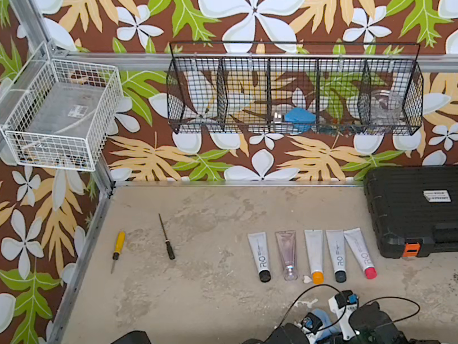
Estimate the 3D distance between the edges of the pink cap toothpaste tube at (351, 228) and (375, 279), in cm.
16.2
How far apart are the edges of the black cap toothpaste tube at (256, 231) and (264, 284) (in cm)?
16.2
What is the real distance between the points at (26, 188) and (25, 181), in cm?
1.7
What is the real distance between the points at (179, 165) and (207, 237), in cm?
26.0
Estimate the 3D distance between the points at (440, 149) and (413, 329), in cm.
53.3
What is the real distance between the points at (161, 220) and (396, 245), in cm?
63.2
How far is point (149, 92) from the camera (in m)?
1.035
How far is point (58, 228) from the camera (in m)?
1.019
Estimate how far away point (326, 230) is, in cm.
111.5
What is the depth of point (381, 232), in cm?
104.3
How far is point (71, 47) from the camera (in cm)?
94.3
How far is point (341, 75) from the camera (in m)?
0.958
